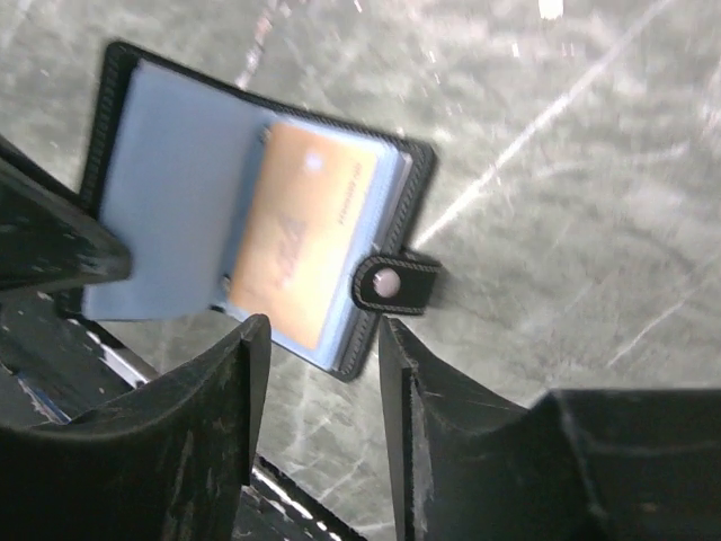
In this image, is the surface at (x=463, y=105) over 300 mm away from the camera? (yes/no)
no

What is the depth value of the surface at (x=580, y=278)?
Close to 17.4 cm.

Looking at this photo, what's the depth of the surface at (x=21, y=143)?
Estimated at 30.2 cm.

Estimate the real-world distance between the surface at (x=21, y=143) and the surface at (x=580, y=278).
Best guess: 33.2 cm.

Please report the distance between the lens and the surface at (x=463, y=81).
18.6 cm or so.

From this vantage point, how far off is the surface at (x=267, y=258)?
About 21.7 cm.

